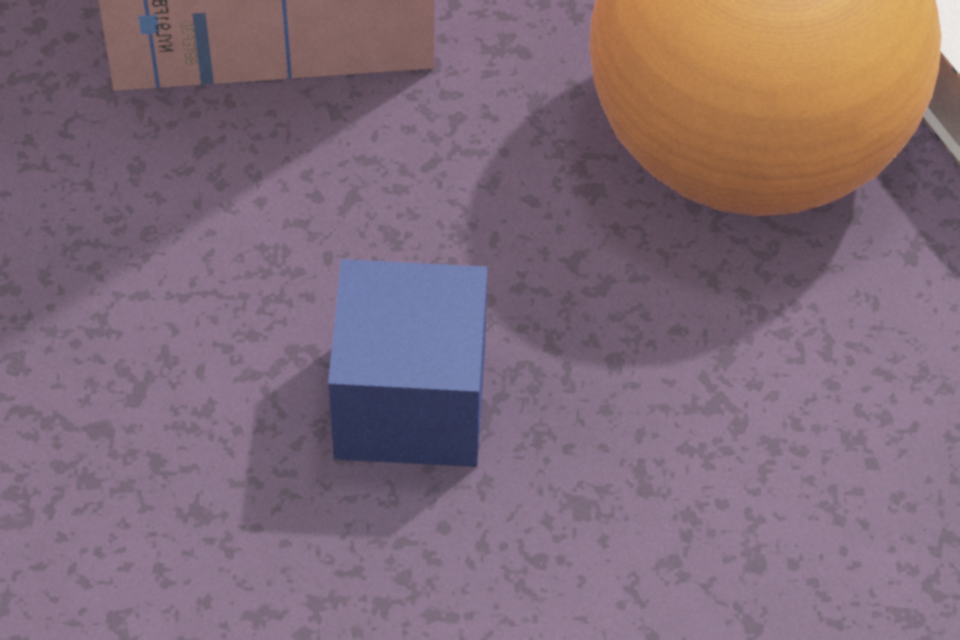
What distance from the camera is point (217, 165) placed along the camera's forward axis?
0.50 meters

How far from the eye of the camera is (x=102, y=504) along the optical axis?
18.20 inches

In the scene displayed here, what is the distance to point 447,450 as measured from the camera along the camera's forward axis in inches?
18.22

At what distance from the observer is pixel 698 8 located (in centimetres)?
45.6

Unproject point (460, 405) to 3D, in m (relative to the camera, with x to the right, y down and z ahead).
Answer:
(-0.003, 0.015, 0.450)

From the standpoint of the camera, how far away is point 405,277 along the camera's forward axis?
45.8cm

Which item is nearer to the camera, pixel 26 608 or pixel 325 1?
pixel 26 608

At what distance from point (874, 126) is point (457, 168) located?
84 millimetres

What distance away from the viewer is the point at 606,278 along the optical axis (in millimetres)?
490

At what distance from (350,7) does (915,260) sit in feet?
0.38

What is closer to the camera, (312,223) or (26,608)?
(26,608)

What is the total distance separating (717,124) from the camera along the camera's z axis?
1.504 feet

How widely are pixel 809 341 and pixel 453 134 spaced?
8.1cm

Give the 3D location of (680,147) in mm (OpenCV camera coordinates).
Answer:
(35, -31, 465)

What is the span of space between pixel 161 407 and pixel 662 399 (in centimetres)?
9.0

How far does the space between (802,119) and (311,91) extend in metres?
0.11

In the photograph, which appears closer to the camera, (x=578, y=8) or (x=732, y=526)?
(x=732, y=526)

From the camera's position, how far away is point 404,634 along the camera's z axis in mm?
449

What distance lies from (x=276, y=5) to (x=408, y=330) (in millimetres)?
79

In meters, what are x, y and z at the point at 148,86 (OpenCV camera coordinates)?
(-0.065, -0.045, 0.512)

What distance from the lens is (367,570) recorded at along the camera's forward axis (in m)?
0.46
